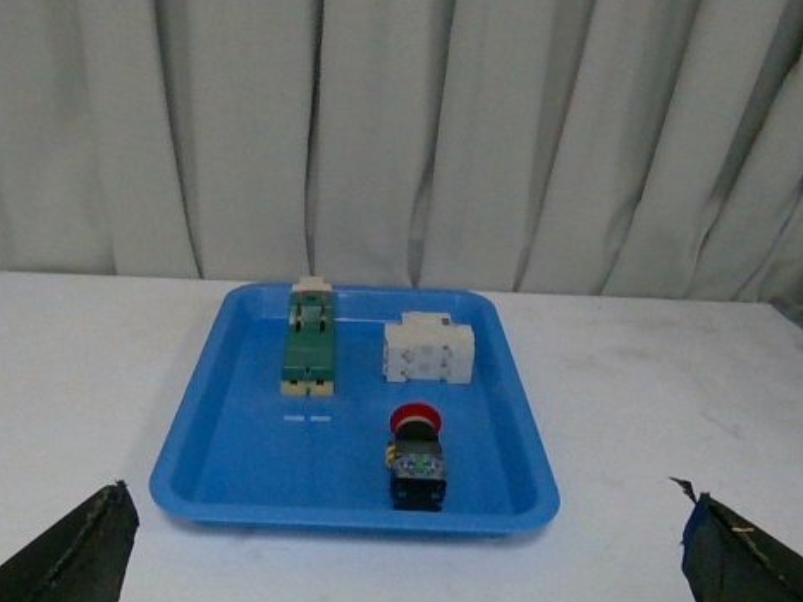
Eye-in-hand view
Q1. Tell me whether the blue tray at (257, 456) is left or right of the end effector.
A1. Left.

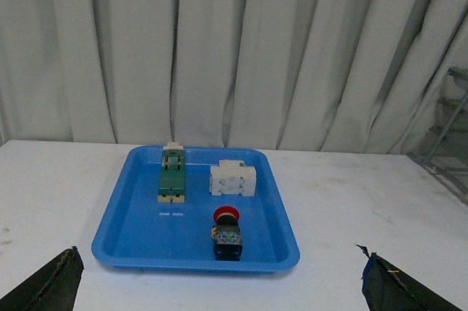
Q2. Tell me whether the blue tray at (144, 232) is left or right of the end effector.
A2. Left.

